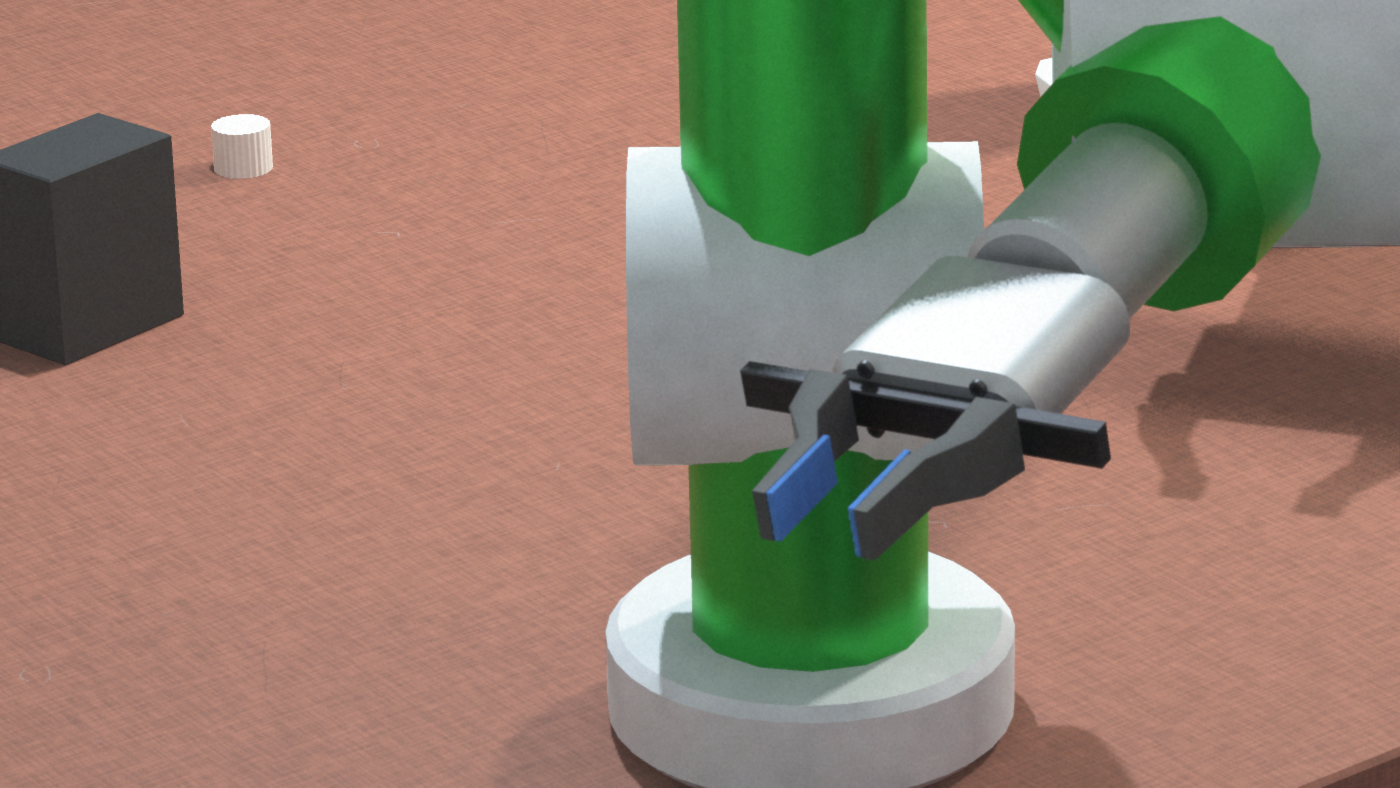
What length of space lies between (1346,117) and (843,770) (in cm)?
28.4

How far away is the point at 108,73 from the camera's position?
84.02 inches

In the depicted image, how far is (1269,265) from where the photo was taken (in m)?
1.895

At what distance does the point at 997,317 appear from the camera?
1.257m

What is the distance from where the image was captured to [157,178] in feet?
6.043

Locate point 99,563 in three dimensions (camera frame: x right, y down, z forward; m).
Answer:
(-0.210, 0.059, 1.667)

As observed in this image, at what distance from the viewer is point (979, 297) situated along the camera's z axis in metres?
1.268

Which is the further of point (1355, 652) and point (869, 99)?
point (1355, 652)

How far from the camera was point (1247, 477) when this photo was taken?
5.616 feet

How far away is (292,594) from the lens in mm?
1641

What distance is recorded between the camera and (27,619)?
1.628m

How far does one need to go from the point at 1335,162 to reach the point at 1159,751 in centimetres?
25.9

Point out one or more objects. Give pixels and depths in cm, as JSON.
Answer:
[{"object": "cap", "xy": [242, 146], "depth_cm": 200.4}]

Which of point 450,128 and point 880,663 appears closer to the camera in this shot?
point 880,663

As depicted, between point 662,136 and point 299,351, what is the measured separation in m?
0.267

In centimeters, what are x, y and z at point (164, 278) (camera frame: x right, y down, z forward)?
(-20.9, -4.5, 185.9)

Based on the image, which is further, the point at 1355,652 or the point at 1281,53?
the point at 1355,652

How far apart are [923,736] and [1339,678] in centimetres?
16.0
